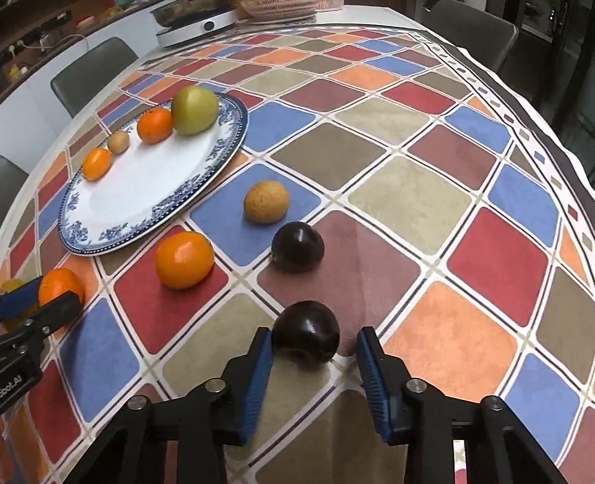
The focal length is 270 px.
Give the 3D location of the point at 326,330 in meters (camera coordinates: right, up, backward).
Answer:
(0.012, -0.036, -0.107)

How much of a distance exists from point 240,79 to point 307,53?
0.13 meters

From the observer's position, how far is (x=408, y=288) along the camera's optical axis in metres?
0.14

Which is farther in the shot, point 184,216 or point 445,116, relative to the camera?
point 445,116

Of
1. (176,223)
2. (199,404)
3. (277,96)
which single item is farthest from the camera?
(277,96)

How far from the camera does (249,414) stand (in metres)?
0.07

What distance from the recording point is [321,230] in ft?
0.53

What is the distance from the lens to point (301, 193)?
179 millimetres

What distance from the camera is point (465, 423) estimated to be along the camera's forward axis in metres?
0.05

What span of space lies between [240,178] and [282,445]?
0.17 metres

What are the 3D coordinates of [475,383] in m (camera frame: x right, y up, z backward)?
(0.089, -0.070, -0.101)

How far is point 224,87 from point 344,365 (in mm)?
337

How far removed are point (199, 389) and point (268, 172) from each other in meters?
0.16

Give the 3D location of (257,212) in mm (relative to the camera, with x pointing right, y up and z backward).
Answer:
(-23, 17, -156)

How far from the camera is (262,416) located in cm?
10.8

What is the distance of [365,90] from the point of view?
10.18 inches

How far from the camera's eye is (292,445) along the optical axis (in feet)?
0.32

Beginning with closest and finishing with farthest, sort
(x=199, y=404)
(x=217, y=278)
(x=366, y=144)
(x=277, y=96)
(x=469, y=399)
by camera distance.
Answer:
1. (x=199, y=404)
2. (x=469, y=399)
3. (x=217, y=278)
4. (x=366, y=144)
5. (x=277, y=96)

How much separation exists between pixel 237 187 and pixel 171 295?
3.44 inches

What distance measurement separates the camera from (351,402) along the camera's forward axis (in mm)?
107

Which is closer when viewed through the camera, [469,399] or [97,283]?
[469,399]
